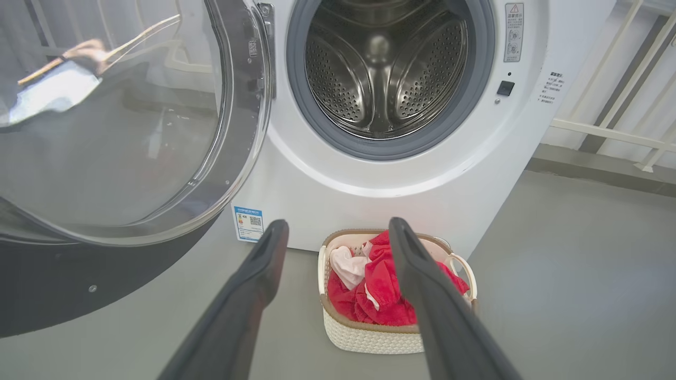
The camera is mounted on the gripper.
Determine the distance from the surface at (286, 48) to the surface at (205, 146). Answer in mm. Around 214 millimetres
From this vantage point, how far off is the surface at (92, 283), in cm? Around 25 centimetres
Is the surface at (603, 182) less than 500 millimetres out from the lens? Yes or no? No
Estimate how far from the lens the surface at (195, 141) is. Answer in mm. Around 331 millimetres
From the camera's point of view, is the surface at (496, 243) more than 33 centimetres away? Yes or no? Yes
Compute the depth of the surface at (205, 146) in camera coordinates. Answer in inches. Around 14 inches
